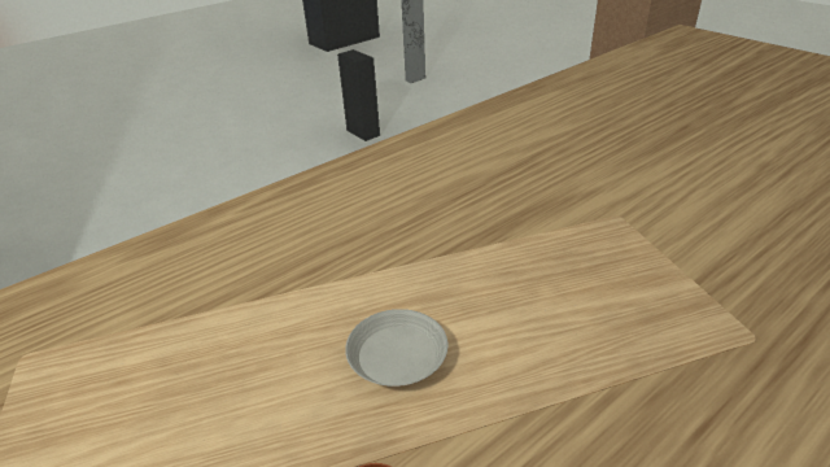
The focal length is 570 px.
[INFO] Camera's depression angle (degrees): 36°
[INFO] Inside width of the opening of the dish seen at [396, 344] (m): 0.092 m
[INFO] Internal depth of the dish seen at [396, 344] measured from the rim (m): 0.013 m
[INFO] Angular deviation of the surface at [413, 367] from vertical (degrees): 90°
